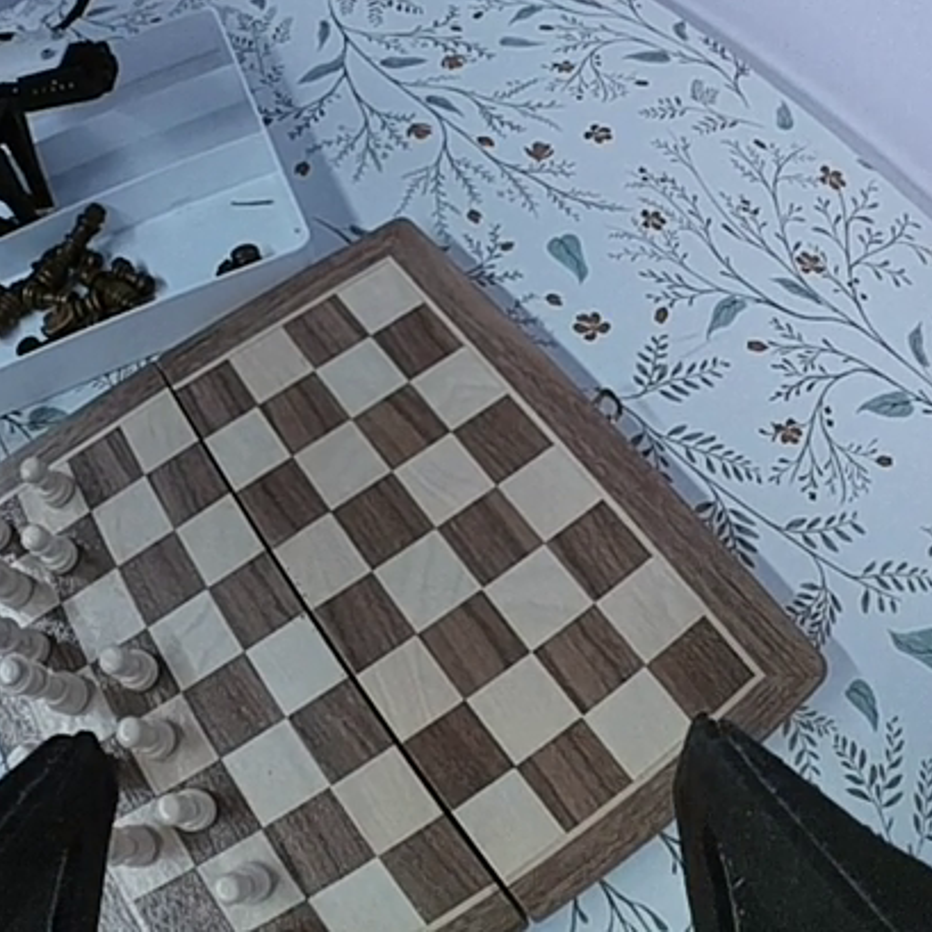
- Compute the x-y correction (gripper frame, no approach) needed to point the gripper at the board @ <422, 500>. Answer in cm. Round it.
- right 2 cm / down 9 cm
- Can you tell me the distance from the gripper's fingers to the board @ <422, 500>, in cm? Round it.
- approx. 21 cm
